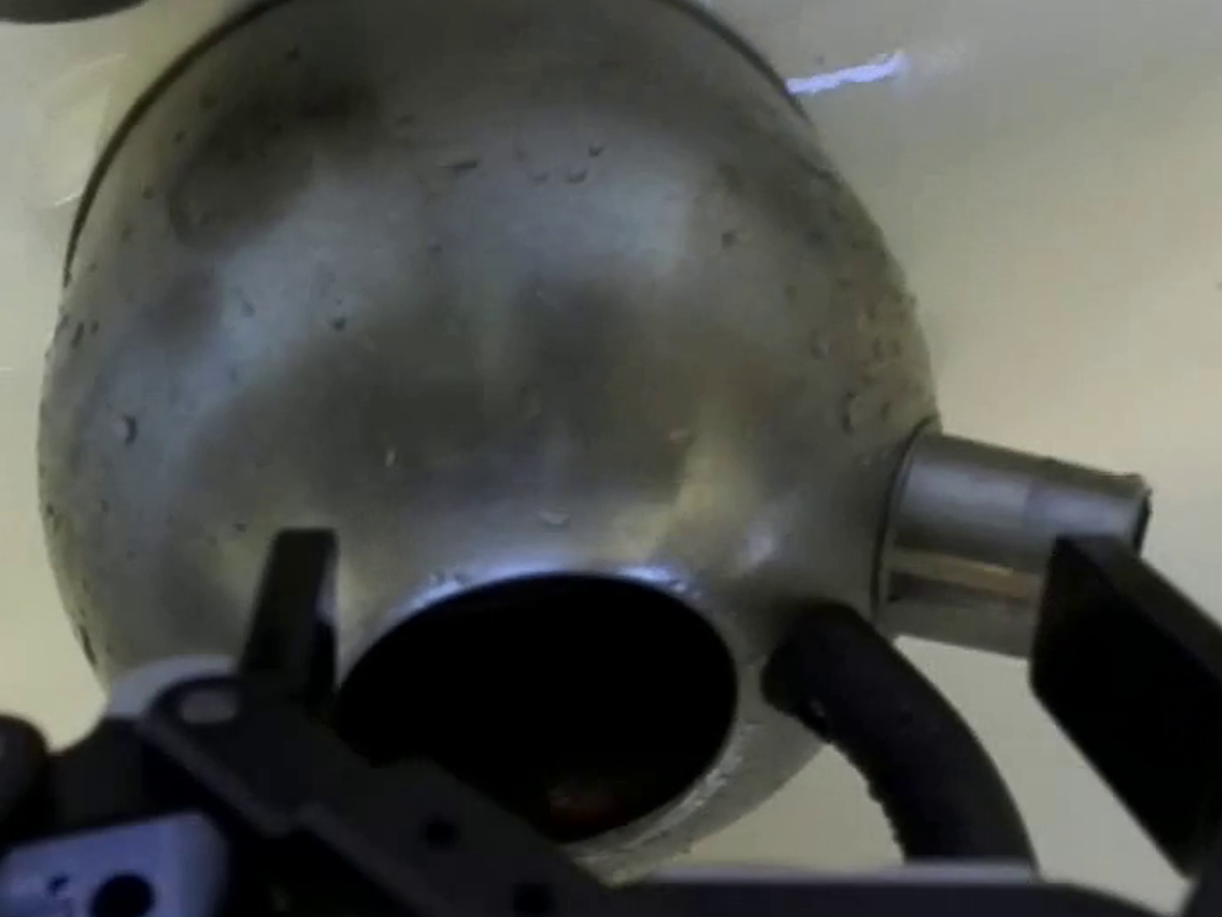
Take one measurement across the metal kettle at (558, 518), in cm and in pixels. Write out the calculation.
Actual size ≈ 18.2 cm
Edges: (163, 74), (789, 778)
Apparent size = sqrt((789 - 163)^2 + (778 - 74)^2) = 942 px
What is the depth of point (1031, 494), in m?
0.22
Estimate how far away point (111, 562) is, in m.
0.22
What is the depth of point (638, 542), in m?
0.20
